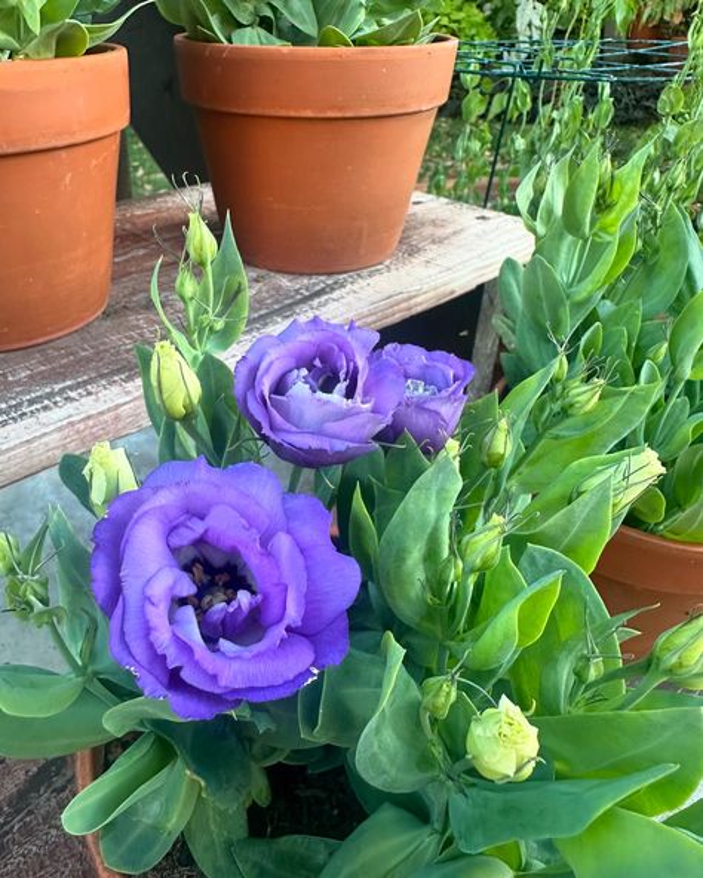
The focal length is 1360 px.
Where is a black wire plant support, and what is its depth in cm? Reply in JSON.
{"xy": [568, 65], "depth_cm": 158.3}
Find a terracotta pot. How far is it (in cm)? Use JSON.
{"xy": [315, 144], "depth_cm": 96.1}
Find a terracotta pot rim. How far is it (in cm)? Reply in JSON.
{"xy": [319, 51], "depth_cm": 92.0}
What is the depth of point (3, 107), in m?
0.79
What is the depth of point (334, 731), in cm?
66.6
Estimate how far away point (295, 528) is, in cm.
62.0
